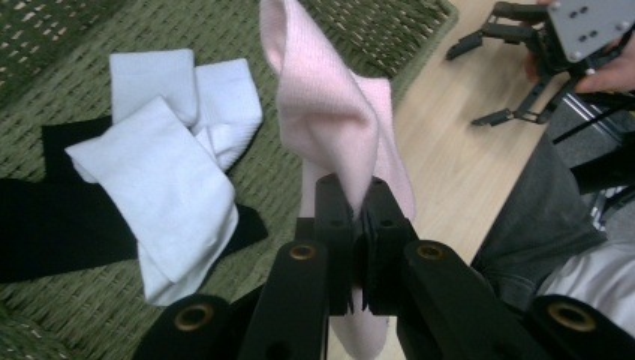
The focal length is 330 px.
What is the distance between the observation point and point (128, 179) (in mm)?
256

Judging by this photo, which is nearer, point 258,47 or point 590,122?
point 258,47

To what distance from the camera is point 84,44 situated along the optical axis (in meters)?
0.283

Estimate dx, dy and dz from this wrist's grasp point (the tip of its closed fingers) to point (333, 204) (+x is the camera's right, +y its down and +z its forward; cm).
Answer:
(-0.5, -0.1, -2.1)

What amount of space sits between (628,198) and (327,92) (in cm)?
164.0

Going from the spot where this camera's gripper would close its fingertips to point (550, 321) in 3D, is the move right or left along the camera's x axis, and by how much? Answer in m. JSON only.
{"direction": "right", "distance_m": 0.029}

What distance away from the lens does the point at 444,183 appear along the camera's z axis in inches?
14.13

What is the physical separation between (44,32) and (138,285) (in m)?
0.219

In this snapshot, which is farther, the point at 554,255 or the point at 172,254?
the point at 554,255

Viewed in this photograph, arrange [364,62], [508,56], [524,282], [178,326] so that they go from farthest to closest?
[524,282] → [508,56] → [364,62] → [178,326]

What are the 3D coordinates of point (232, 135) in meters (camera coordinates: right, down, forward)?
(-0.074, -0.039, 0.282)

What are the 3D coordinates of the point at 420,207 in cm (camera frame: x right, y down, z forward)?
(11.0, 2.9, 34.8)

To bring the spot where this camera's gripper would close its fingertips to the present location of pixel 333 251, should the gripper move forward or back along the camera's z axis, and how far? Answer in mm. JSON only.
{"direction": "back", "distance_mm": 32}

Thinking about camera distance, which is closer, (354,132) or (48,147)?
(354,132)

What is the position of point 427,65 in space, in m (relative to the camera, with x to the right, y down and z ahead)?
(0.126, -0.131, 0.370)

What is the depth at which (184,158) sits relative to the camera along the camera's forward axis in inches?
10.44

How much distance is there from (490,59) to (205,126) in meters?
0.342

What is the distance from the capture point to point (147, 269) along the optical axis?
0.241m

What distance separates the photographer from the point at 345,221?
8.4 cm

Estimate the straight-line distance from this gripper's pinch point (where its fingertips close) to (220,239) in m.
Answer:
0.183

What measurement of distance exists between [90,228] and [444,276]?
285mm

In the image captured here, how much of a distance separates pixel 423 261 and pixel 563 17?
0.327 meters

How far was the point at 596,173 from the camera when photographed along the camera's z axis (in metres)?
0.552

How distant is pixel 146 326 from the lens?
0.886 feet

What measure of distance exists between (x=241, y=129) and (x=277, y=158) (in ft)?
0.147

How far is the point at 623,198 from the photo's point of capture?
4.026 feet

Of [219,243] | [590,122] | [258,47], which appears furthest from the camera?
[590,122]
